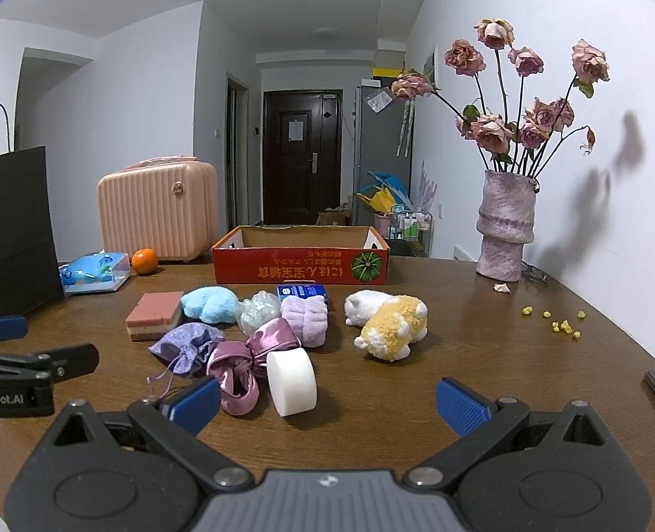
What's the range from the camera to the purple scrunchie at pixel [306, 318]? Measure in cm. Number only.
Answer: 39.3
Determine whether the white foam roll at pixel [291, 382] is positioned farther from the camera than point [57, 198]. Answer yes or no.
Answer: no
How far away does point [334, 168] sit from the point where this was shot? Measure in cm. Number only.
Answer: 485.3
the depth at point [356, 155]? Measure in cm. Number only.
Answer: 311.4
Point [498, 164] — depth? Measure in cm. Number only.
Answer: 60.6
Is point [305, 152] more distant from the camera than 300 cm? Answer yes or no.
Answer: yes
